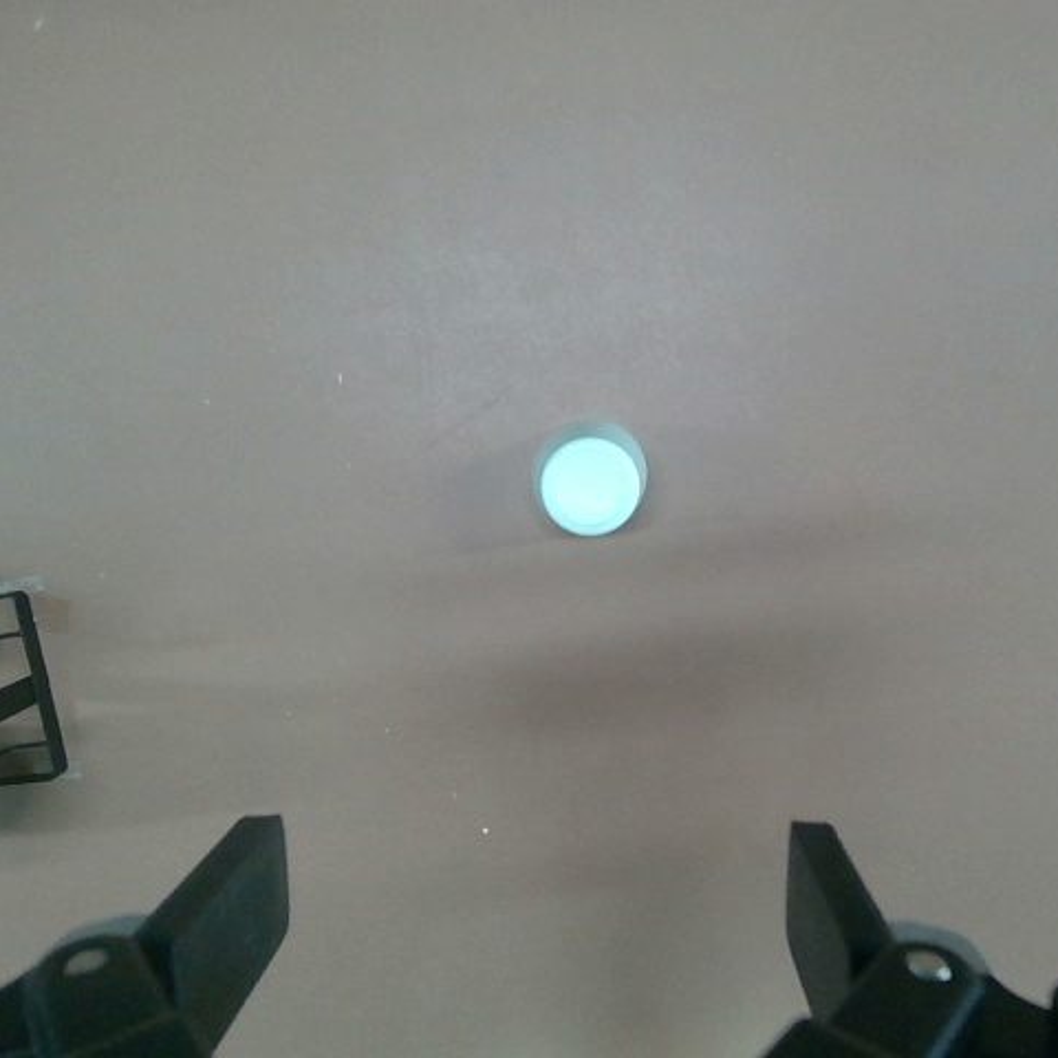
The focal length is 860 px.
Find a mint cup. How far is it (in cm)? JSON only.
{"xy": [591, 479], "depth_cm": 48.7}
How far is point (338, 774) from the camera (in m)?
0.586
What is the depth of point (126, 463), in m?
0.557
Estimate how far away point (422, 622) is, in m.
0.573
